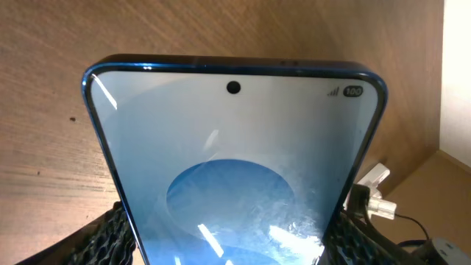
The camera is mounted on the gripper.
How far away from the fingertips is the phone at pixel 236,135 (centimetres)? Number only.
4
